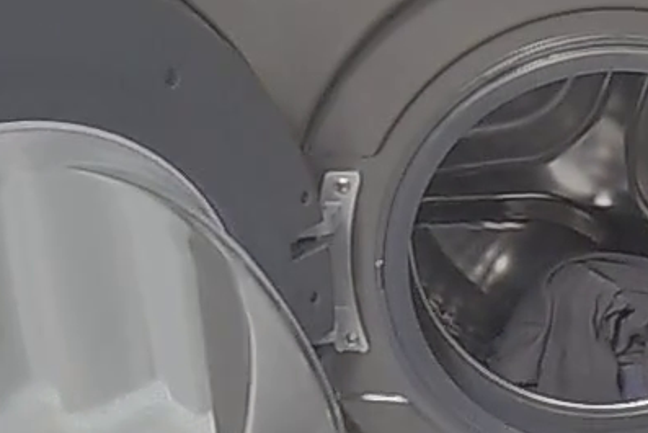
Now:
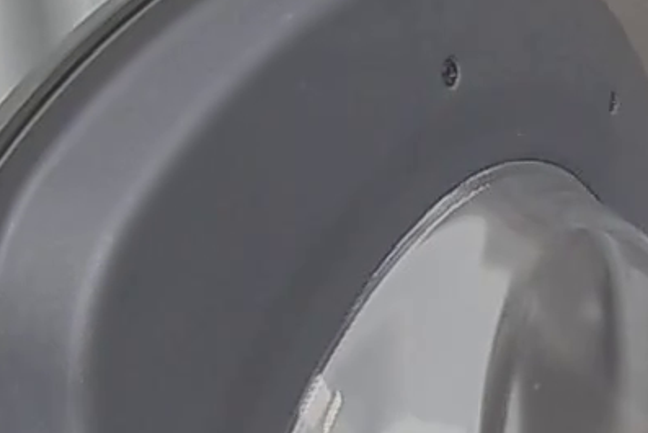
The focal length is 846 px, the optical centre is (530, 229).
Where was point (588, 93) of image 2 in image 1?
[130, 69]
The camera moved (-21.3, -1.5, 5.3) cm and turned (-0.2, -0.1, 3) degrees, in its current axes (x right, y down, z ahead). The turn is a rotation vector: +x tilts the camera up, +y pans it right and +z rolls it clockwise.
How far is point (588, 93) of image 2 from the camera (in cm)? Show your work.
In image 1: (130, 69)
Lens distortion: too large to triangulate
Depth by eye ≈ 32.0 cm
